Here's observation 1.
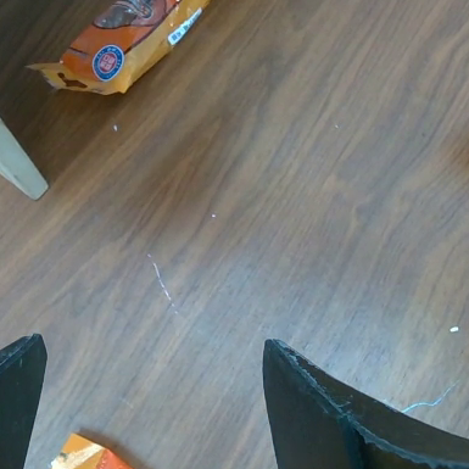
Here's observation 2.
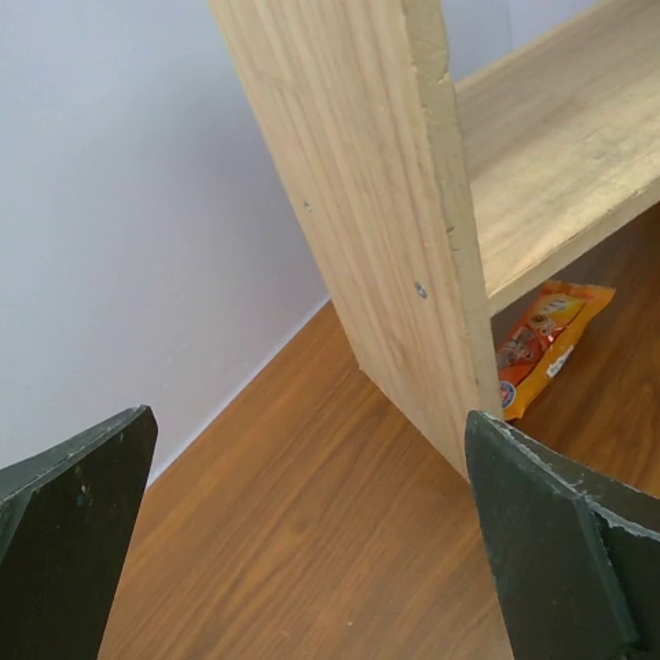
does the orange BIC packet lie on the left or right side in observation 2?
right
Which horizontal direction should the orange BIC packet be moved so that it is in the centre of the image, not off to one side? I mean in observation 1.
right
